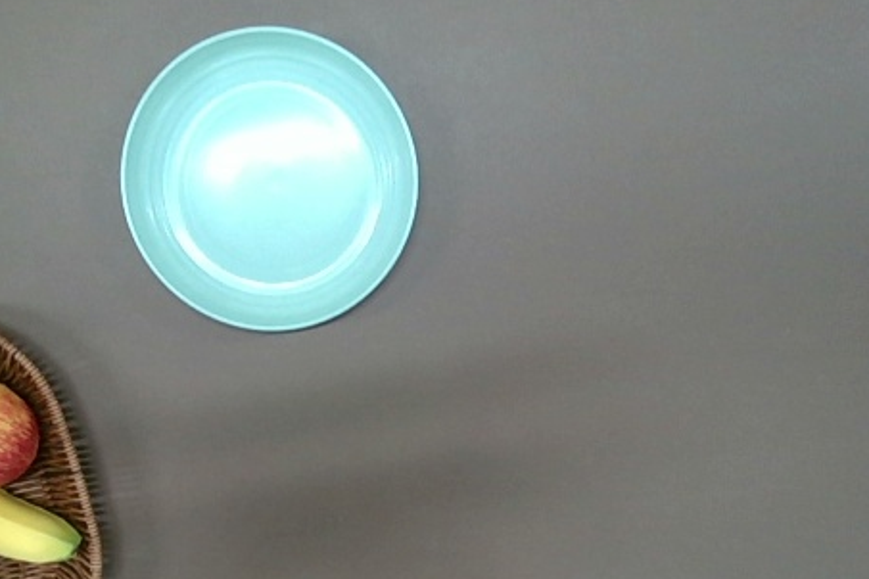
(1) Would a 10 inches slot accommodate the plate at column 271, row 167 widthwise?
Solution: Yes.
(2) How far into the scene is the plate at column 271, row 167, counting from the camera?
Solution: 510 millimetres.
